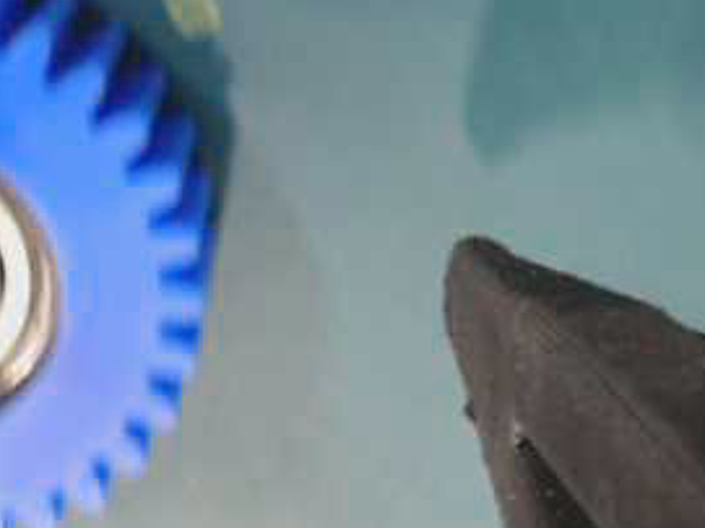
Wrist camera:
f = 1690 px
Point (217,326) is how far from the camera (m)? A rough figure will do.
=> 0.19 m
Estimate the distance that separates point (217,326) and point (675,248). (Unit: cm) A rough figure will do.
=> 5 cm
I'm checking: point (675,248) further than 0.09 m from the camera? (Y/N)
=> Y
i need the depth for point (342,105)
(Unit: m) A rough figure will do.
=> 0.18 m
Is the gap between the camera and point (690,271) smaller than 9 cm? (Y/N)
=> N
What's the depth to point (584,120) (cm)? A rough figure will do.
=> 18 cm
